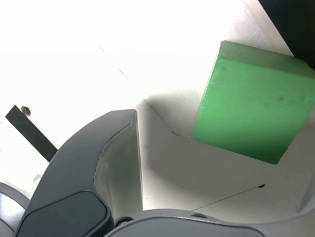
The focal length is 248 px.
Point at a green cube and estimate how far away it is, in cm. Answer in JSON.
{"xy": [264, 103], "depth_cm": 9.9}
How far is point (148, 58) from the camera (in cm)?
14.7
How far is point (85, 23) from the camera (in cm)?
14.9
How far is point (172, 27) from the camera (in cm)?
13.4
